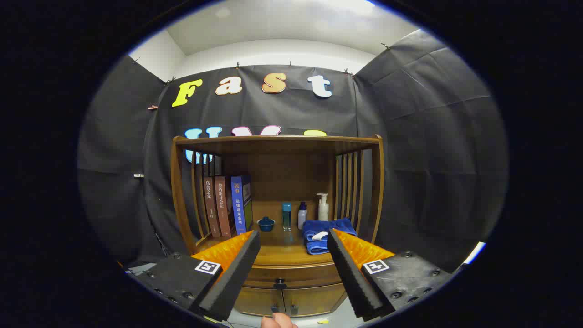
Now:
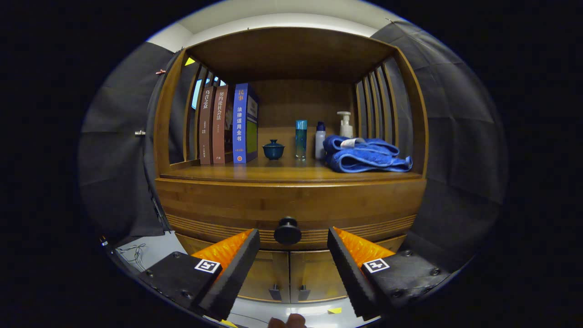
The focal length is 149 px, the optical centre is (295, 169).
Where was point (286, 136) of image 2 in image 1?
[276, 209]
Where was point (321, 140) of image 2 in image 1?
[302, 219]
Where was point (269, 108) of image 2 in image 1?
[260, 185]
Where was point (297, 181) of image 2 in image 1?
[284, 267]
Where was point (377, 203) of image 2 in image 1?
[332, 274]
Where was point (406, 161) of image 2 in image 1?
hidden
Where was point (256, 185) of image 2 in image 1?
[262, 270]
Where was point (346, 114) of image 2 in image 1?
[324, 195]
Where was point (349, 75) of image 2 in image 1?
[330, 152]
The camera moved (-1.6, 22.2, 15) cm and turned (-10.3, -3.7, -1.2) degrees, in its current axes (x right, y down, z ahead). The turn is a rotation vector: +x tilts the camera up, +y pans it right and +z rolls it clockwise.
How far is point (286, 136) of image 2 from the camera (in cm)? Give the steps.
In image 1: (276, 209)
Lens distortion: too large to triangulate
Depth: about 54.7 cm
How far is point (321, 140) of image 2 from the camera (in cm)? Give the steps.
In image 1: (302, 219)
Lens distortion: too large to triangulate
Depth: about 45.6 cm
